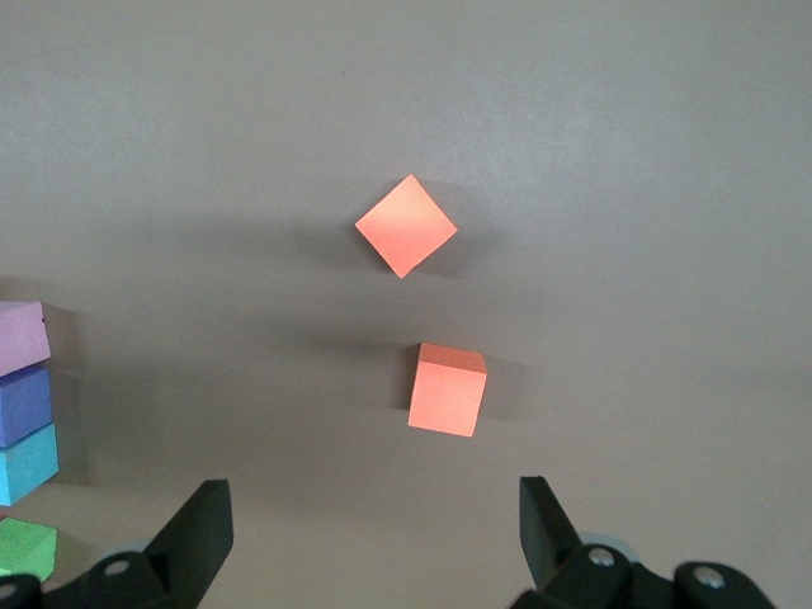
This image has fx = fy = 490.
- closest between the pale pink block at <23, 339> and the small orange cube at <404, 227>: the small orange cube
